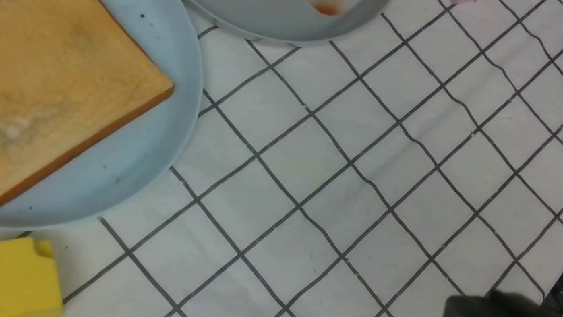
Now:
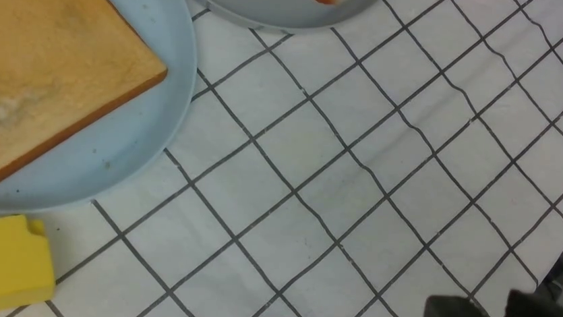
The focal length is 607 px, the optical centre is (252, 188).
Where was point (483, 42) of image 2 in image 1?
[482, 55]
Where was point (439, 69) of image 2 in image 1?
[440, 83]
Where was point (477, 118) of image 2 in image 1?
[479, 130]
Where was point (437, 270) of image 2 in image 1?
[443, 282]
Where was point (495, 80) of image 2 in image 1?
[495, 93]
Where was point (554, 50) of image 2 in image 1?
[554, 62]
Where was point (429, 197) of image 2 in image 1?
[432, 209]
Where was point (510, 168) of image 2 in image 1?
[512, 179]
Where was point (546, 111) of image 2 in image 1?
[547, 123]
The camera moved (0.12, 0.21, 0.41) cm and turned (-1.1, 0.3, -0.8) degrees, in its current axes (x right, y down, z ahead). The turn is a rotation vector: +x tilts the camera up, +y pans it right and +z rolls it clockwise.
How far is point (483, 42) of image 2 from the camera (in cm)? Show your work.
Match in image 1: (482, 55)
Lens distortion: small
With the camera's turn undone = (482, 55) rotated by (1.1, -0.3, 0.8) degrees = (481, 46)
Parallax in y = 46 - 42 = 4 px, too small to triangulate
Depth: about 45.1 cm
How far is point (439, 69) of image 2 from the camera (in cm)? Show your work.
Match in image 1: (440, 83)
Lens distortion: small
With the camera's turn undone = (440, 83) rotated by (1.1, -0.3, 0.8) degrees = (439, 74)
Parallax in y = 74 - 69 = 5 px, too small to triangulate
Depth: about 43.2 cm
